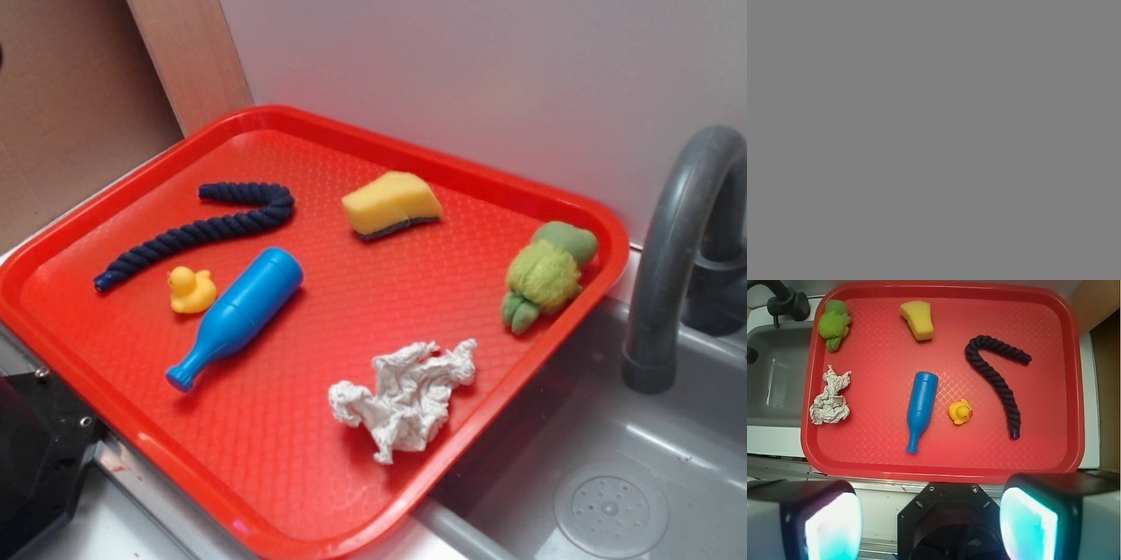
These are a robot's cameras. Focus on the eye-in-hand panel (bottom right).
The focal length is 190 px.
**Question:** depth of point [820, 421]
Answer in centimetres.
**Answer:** Estimated at 30.1 cm.

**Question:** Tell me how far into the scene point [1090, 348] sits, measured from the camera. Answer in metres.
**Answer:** I'd say 0.293 m.

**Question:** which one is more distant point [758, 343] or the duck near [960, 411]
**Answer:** Point [758, 343] is the farther one.

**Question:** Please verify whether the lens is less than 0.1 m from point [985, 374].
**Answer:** No

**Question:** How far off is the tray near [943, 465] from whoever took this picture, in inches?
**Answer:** Somewhere near 11.5 in.

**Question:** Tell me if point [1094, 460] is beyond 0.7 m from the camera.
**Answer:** No

